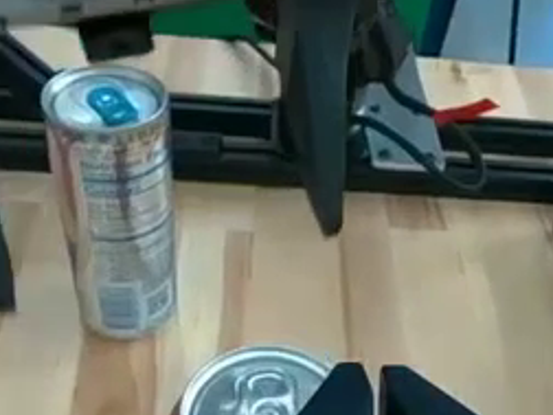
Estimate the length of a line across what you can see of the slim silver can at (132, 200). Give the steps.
Actual size ≈ 4.8 cm
Edges: (63, 206), (172, 197)
Size in the image = √((172 - 63)² + (206 - 197)²) = 109 px
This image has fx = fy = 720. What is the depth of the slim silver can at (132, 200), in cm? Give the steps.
Depth = focal length × actual size / size in the image = 720 × 4.8 / 109 = 31.7 cm
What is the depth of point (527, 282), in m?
0.443
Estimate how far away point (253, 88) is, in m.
0.560
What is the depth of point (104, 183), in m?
0.303
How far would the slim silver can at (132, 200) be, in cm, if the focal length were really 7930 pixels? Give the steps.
Depth = focal length × actual size / size in the image = 7930 × 4.8 / 109 = 349.2 cm
